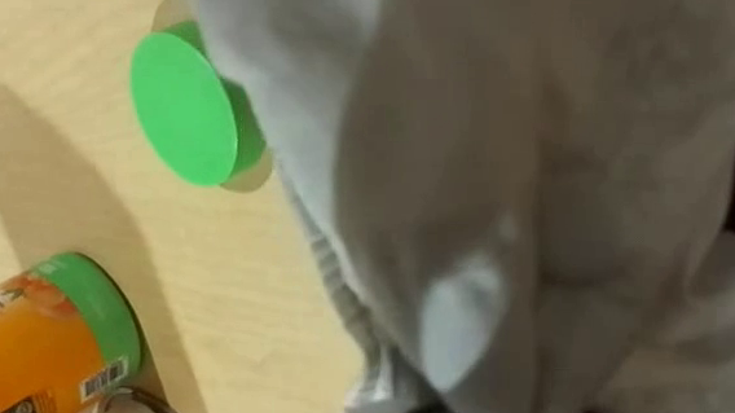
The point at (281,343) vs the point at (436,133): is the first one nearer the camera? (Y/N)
N
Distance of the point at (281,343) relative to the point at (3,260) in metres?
Roughly 0.285 m in a straight line.
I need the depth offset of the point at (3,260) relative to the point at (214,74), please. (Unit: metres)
by 0.269 m
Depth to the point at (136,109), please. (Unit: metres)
Around 0.429 m.
